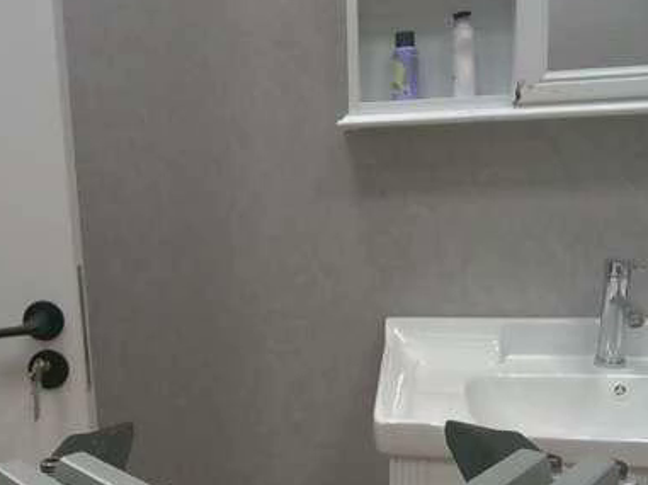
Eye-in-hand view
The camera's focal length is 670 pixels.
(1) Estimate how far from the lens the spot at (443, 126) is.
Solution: 50.1 in
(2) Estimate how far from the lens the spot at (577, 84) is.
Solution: 45.0 in
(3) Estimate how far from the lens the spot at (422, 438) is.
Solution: 36.4 in
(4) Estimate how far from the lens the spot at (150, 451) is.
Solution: 56.9 in
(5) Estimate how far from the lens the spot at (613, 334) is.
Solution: 48.1 in
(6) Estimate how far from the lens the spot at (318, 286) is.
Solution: 53.5 in
